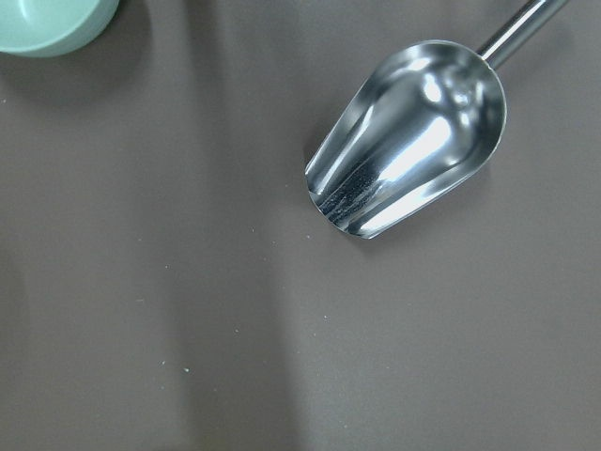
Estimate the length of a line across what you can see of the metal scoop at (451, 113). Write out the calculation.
Actual size: about 9.4 cm
Edges: (385, 60), (495, 149)
Size in pixels = sqrt((495 - 385)^2 + (149 - 60)^2) = 141 px
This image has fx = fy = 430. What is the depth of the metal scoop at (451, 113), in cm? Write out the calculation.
Depth = focal length * actual size / size in pixels = 430 * 9.4 / 141 = 28.7 cm
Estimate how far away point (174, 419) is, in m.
0.34
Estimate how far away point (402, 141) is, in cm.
30.7
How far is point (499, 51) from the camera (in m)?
0.29
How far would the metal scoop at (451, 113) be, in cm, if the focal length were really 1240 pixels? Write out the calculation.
Depth = focal length * actual size / size in pixels = 1240 * 9.4 / 141 = 82.7 cm
